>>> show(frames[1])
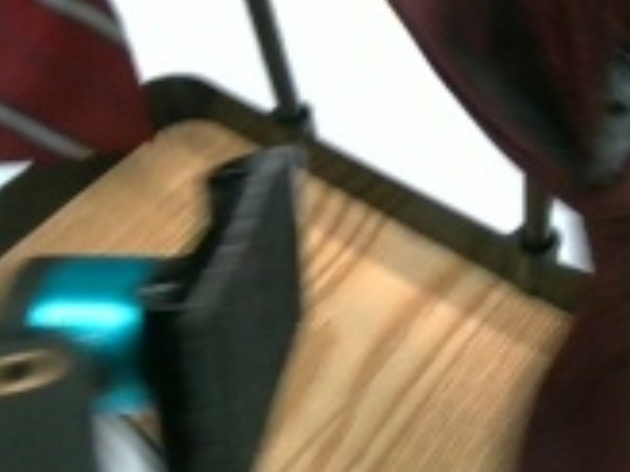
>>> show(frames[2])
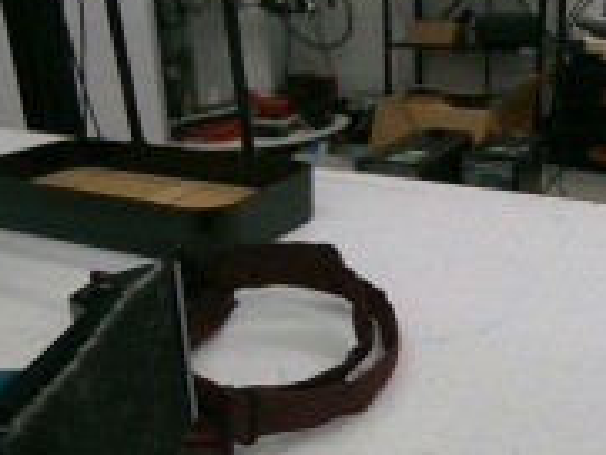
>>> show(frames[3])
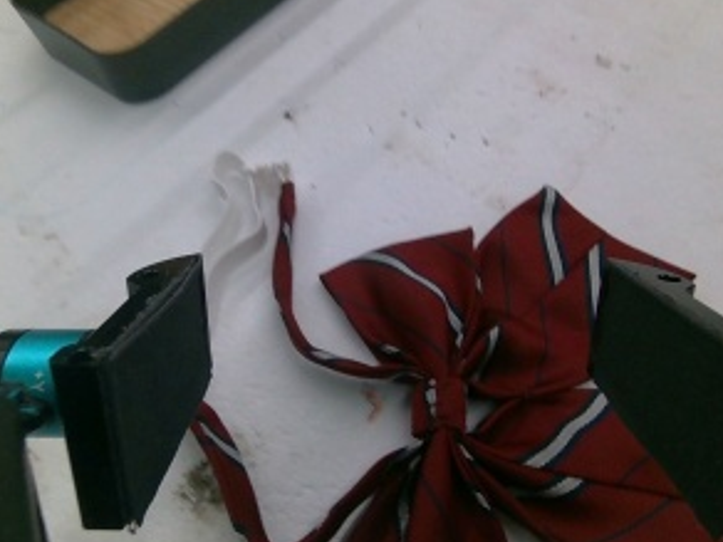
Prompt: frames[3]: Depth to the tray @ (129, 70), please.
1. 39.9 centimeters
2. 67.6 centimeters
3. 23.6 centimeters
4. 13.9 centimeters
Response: 3.

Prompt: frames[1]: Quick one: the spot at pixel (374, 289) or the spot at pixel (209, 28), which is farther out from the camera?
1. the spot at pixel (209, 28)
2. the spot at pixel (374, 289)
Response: 1.

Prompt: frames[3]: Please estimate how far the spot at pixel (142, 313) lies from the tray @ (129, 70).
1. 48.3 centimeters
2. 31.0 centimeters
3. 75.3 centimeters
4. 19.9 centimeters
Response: 4.

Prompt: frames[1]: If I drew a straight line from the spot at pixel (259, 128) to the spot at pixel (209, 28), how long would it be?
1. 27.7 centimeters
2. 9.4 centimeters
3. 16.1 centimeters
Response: 2.

